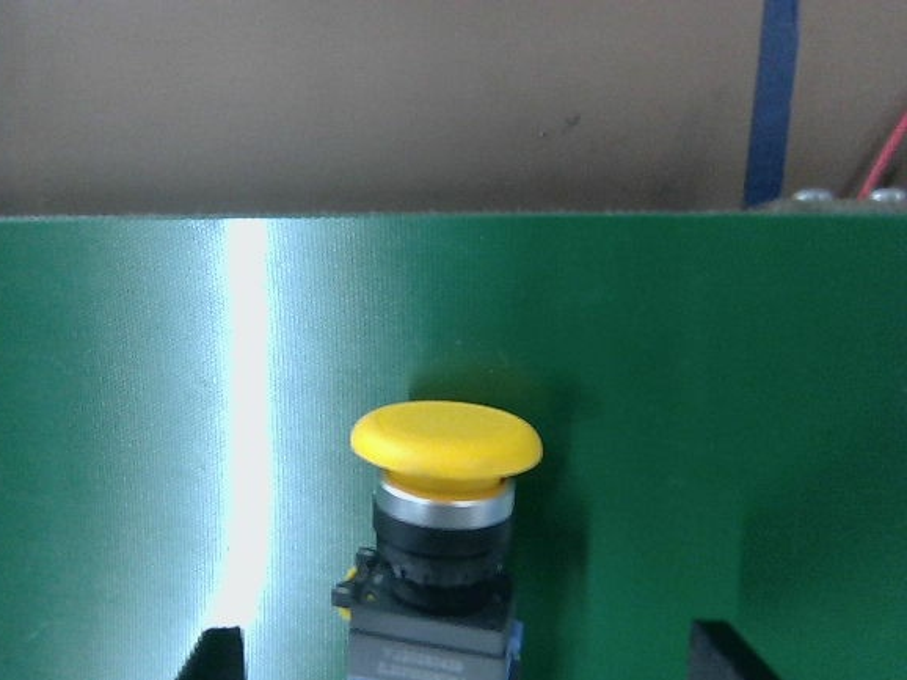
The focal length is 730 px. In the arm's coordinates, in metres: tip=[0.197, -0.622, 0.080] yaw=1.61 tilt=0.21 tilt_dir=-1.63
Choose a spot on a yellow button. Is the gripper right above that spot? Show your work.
Yellow button: pixel (438, 448)
Going straight down, the gripper lands at: (461, 639)
Gap right in the image ~ -0.001 m
Gap up in the image ~ 0.045 m
Image right, in the arm's axes = (cos(yaw), sin(yaw)) = (cos(1.61), sin(1.61)) = (-0.039, 0.999)
Image up, in the arm's axes = (-sin(yaw), cos(yaw)) = (-0.999, -0.039)
Move = gap right * image right + gap up * image up = -0.001 * (-0.039, 0.999) + 0.045 * (-0.999, -0.039) = (-0.045, -0.003) m
Goal = tip + move = (0.197, -0.622) + (-0.045, -0.003) = (0.152, -0.625) m
Length of the move = sqrt((-0.045)**2 + (-0.003)**2) = 0.045 m
Lined up (within 0.02 m)? 0.045 >= 0.02, so no
